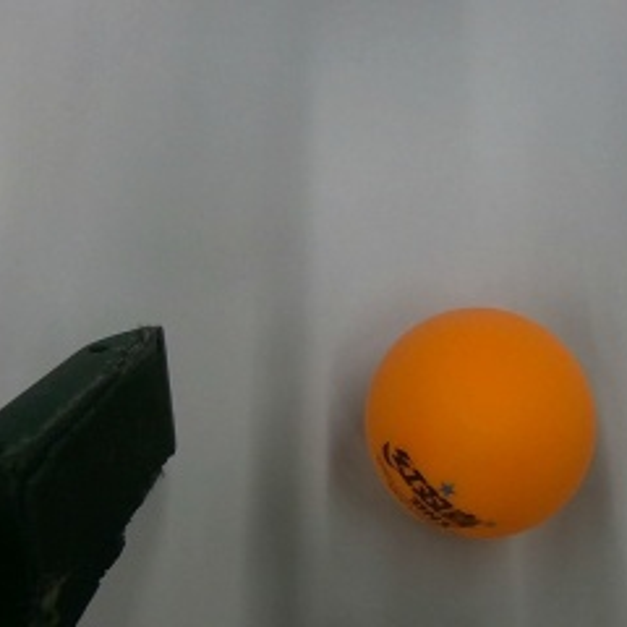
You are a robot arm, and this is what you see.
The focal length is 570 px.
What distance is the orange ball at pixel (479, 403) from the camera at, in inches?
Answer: 3.5 in.
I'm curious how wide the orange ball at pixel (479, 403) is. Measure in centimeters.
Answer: 3.8 cm.
